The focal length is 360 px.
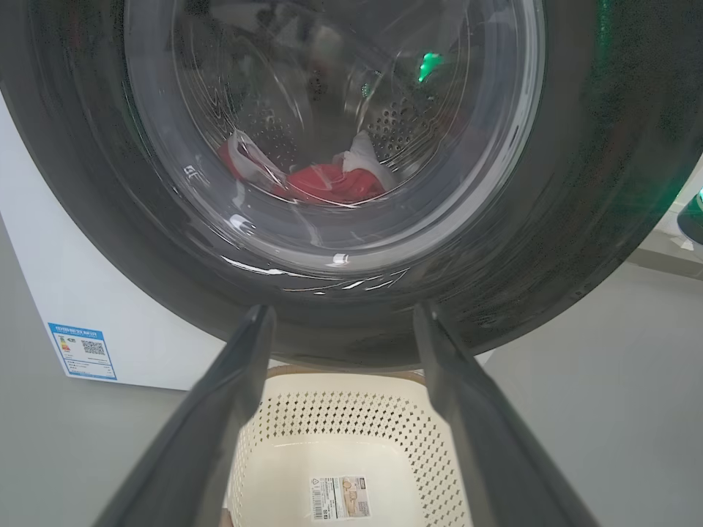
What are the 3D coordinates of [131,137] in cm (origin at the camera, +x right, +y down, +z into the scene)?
(-19.4, -11.1, 30.4)

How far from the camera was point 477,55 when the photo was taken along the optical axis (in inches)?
11.92

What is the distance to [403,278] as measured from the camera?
374 millimetres

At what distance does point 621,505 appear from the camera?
580 mm

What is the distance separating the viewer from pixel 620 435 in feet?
2.271

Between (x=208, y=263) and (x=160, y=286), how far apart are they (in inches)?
2.22

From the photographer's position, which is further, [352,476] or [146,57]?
[352,476]

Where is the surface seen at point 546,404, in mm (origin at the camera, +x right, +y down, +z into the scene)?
(386, 280, 714)

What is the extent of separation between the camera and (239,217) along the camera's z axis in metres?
0.385

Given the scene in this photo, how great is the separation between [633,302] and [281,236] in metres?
1.182

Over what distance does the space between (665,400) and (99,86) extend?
1142mm

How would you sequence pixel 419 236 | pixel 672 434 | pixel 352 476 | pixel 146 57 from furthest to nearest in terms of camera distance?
pixel 672 434, pixel 352 476, pixel 419 236, pixel 146 57

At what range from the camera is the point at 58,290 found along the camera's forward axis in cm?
42.0

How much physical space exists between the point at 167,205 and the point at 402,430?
45.9 cm

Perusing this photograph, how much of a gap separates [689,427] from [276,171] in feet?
3.219

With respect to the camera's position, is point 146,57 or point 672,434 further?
point 672,434

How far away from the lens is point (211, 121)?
0.376 m

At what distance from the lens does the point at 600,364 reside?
843 millimetres

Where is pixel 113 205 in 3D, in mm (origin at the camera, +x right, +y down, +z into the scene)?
(-220, -54, 319)

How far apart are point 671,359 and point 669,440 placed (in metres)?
0.303

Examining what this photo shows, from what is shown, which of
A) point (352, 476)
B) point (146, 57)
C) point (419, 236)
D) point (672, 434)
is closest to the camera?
point (146, 57)

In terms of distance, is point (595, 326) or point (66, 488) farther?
point (595, 326)

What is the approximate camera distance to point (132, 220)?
1.085 ft
